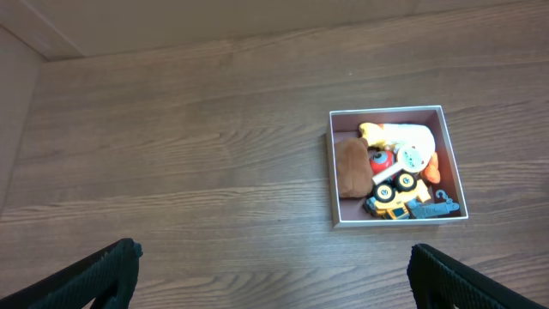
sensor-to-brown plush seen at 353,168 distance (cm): 46
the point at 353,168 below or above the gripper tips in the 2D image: above
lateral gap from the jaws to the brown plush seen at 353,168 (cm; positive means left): -13
